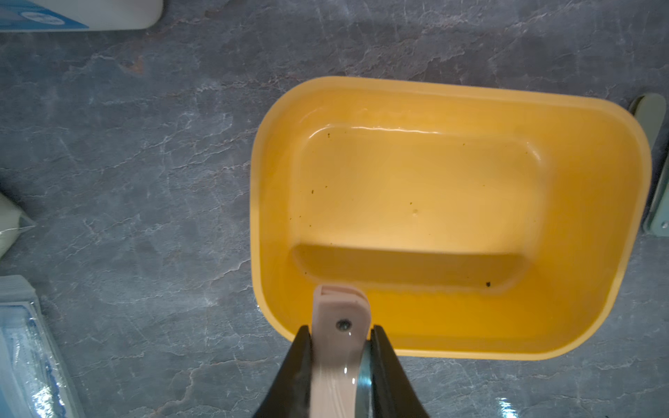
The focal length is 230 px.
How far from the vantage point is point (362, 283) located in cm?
21.5

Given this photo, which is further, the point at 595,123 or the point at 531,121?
the point at 531,121

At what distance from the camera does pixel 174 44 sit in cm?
18.0

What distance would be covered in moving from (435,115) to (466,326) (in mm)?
158

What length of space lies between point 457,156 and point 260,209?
16.4 cm

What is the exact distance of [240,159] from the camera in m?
0.198

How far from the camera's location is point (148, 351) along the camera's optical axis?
23.3cm

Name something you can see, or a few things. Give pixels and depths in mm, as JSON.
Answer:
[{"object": "storage box", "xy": [271, 202], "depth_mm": 162}, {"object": "table", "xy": [145, 180], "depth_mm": 200}, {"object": "fruit knife", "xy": [338, 347], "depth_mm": 80}]

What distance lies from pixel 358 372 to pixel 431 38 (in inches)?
8.40

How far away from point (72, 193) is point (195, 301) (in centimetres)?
13.5

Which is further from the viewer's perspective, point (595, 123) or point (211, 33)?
point (211, 33)

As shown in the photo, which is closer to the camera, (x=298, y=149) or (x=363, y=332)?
(x=363, y=332)

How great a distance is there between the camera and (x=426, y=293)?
21.7 cm

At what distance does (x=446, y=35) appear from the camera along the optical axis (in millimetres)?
182

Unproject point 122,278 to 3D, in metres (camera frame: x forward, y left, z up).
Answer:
(0.216, 0.201, -0.062)

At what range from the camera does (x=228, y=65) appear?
0.183 meters

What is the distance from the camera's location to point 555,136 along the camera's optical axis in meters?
0.178

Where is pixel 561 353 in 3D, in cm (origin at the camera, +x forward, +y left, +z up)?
(16.5, -15.8, -9.7)
